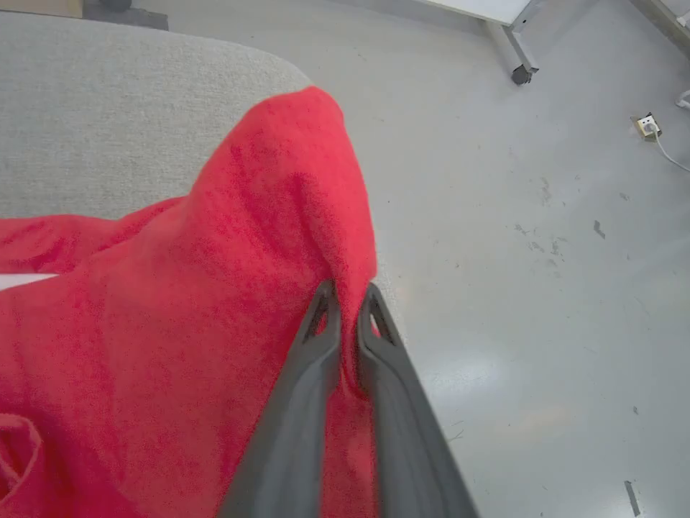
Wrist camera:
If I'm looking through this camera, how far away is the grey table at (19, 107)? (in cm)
From where the picture was taken, the grey table at (19, 107) is about 21 centimetres away.
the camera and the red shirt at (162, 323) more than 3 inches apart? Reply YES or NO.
YES.
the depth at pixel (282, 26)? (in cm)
Relative to the camera, pixel (282, 26) sits at a depth of 87 centimetres.
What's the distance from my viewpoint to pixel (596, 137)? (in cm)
From the lens, pixel (596, 137) is about 121 centimetres away.
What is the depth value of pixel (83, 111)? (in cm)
The estimated depth of pixel (83, 111) from the camera is 22 centimetres.
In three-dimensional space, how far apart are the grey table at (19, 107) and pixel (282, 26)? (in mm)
Measured point to point, the grey table at (19, 107) and pixel (282, 26) are 818 millimetres apart.
